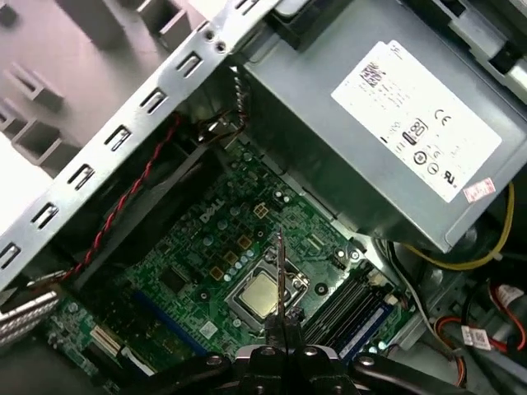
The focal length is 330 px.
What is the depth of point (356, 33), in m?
0.159
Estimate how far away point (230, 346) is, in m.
0.292
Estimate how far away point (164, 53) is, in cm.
30.3
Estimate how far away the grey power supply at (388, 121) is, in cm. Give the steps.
Real size ≈ 11.8 cm
Endpoints: (306, 48), (485, 208)
Size in pixels = √((485 − 306)² + (208 − 48)²) = 240 px
Depth = focal length × real size ÷ size in pixels = 330 × 11.8 ÷ 240 = 16.2 cm
